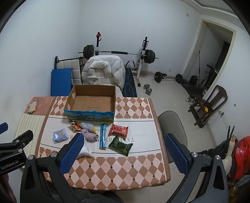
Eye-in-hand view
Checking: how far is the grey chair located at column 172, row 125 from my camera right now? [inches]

22.5 in

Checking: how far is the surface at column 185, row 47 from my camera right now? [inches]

72.0 in

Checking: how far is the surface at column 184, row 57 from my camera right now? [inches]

81.5 in

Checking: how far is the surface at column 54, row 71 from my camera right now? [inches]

37.1 in

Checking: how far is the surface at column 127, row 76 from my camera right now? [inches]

77.4 in

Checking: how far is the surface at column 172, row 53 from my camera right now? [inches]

79.1 in

